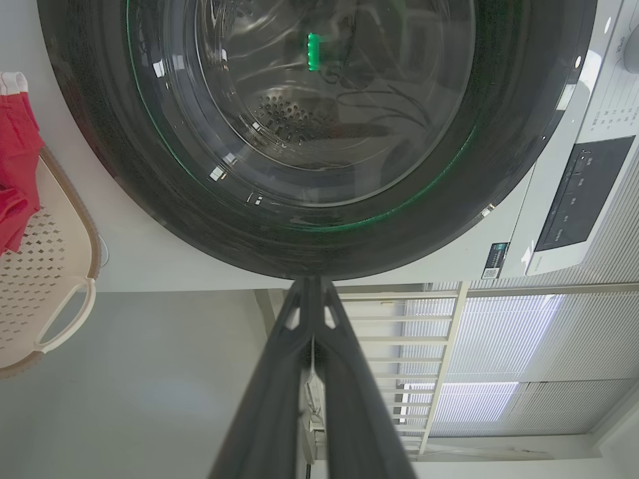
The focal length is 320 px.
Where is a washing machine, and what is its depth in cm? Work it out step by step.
Position in the image: (366, 142)
Edge pixels: (89, 145), (637, 145)
Size in pixels = 637 - 89 = 548 px
True size ≈ 59.4 cm
Distance = focal length × true size / size in pixels = 320 × 59.4 / 548 = 34.7 cm
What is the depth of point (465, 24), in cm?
27.1
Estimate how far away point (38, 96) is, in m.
0.33
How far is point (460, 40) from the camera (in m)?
0.28
